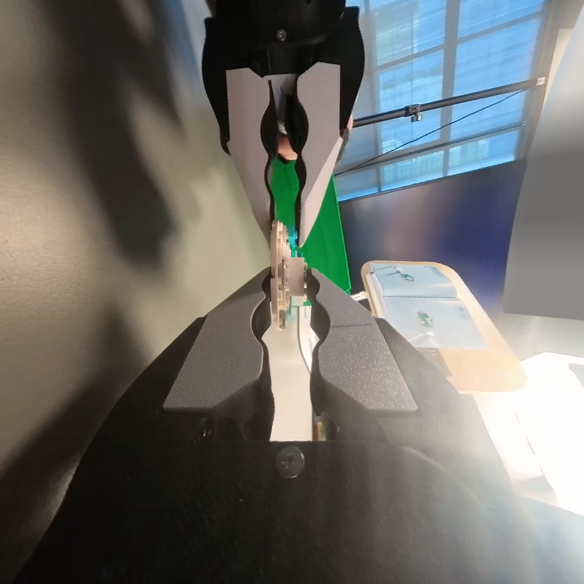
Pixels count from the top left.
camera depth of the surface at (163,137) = 0.149 metres.
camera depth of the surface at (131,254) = 0.111 metres.
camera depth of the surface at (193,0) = 0.239 metres.
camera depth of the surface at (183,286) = 0.143 metres.
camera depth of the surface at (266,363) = 0.077 metres.
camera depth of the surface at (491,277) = 1.523 metres.
